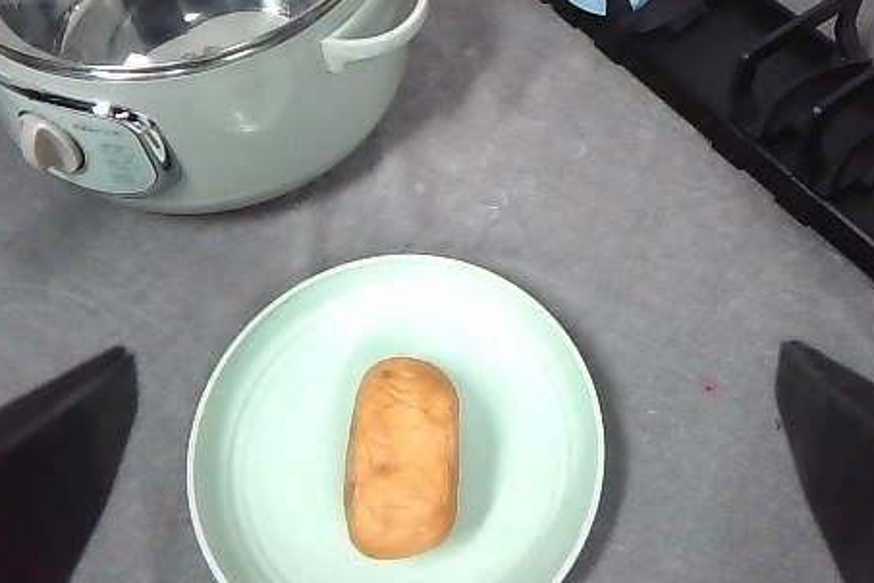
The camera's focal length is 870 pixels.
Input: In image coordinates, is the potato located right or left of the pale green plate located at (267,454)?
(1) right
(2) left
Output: 1
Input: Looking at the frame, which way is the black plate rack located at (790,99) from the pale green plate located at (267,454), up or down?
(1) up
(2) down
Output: 1
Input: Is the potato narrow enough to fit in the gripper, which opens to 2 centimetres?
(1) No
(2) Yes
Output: 1
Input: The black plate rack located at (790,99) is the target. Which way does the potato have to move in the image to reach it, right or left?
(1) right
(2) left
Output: 1
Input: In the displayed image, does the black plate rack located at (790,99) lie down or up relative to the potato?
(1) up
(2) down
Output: 1
